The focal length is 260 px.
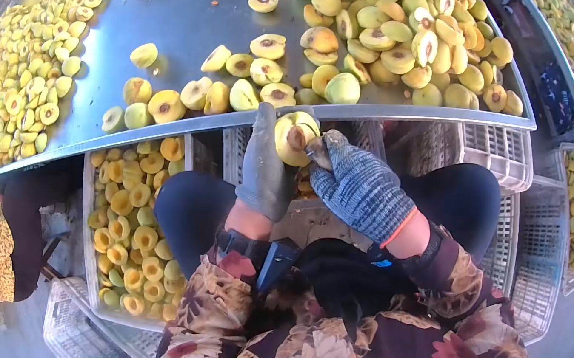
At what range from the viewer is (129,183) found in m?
0.571

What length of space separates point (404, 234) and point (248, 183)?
0.586 feet

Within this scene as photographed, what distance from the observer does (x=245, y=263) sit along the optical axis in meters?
0.290

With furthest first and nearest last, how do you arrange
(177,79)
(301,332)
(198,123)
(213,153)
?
(213,153)
(177,79)
(198,123)
(301,332)

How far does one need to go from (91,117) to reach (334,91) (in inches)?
21.17

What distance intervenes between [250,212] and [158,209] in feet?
0.604

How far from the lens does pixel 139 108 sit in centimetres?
41.2

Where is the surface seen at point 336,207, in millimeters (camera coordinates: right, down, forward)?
(53, 30, 274)

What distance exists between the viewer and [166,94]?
42.2 centimetres

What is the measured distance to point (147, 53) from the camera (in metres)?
0.445

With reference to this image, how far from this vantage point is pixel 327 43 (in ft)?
1.371

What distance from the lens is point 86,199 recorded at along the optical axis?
22.88 inches

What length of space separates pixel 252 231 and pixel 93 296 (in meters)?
0.614

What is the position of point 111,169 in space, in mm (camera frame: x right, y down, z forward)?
(-456, -34, 575)

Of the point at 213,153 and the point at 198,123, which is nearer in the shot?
the point at 198,123

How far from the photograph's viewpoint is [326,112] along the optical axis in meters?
0.395

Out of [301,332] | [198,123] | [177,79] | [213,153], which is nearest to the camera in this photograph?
[301,332]

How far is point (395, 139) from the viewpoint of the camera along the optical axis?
72.5cm

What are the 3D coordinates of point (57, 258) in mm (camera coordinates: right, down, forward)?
(-1051, 356, 820)

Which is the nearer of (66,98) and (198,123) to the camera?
(198,123)

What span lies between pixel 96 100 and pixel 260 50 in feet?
1.348

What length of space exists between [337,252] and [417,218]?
20.0 cm
